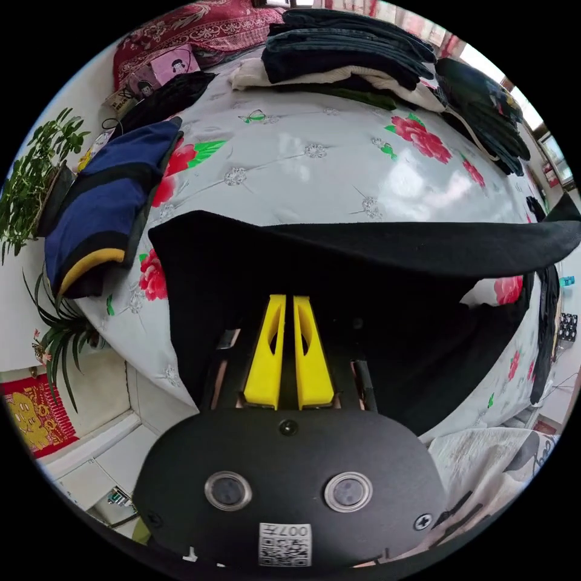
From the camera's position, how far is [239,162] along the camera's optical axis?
209 millimetres

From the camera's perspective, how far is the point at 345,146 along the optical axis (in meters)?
0.21

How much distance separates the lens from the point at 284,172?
0.21 metres

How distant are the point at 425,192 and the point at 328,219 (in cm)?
22.3

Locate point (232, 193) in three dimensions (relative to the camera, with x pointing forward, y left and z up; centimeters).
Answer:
(20.6, 8.8, 14.4)

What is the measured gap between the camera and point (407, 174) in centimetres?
21.4

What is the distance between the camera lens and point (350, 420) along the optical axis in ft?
0.15

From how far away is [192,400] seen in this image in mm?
195

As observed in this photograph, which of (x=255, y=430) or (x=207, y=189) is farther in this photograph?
(x=207, y=189)

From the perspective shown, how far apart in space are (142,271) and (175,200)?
0.13 metres

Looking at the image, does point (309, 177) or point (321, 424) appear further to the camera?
point (309, 177)

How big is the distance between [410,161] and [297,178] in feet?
0.76

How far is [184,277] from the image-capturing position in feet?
0.66

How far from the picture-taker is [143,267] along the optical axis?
0.21 metres

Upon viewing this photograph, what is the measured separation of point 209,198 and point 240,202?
54 millimetres

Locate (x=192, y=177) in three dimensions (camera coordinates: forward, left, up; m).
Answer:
(0.210, 0.168, 0.196)
